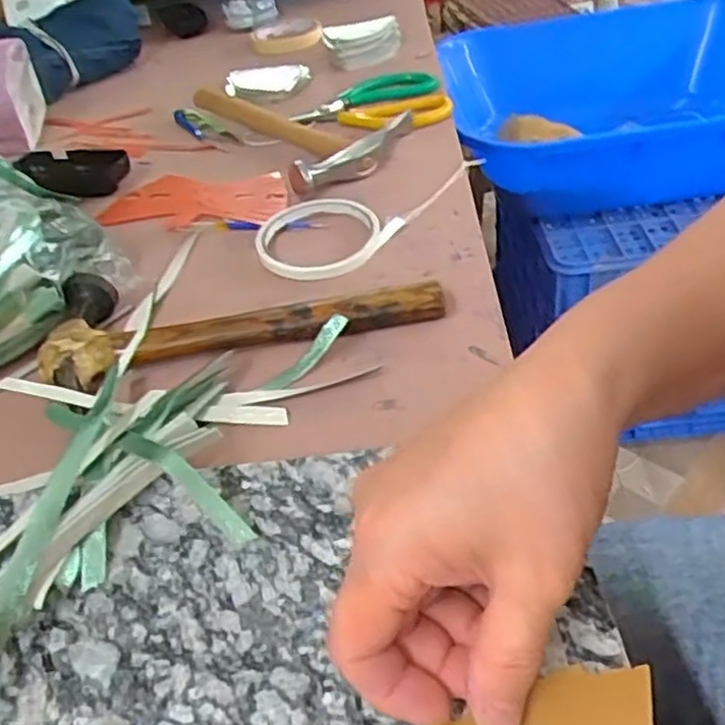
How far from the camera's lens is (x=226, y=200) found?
58.2cm

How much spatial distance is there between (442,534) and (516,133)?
1112 millimetres

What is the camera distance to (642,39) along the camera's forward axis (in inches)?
51.77

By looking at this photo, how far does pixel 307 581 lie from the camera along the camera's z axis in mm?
294

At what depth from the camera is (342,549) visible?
0.304 metres

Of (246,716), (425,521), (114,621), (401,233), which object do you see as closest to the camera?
(425,521)

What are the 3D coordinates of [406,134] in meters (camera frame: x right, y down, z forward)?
(0.039, -0.203, 0.645)

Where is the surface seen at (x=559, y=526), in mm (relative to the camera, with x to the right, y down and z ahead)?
(59, 49, 215)

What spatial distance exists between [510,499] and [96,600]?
0.603 ft

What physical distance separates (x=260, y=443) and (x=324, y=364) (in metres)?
0.064

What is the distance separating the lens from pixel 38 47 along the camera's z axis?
31.36 inches

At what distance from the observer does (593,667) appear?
0.829ft

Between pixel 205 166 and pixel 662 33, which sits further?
pixel 662 33

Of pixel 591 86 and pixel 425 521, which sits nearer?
pixel 425 521

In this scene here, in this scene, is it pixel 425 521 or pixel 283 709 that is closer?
pixel 425 521

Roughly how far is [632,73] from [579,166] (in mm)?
460

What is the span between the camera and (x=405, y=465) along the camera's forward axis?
0.228 m

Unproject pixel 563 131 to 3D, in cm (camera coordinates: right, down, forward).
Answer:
(33.6, -38.5, 120.8)

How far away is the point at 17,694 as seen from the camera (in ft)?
0.885

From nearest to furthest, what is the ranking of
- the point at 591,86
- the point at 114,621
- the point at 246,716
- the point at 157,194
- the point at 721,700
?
the point at 246,716
the point at 114,621
the point at 721,700
the point at 157,194
the point at 591,86

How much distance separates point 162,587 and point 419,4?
1076mm

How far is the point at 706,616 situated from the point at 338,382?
230 millimetres

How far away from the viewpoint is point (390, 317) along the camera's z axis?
432 millimetres
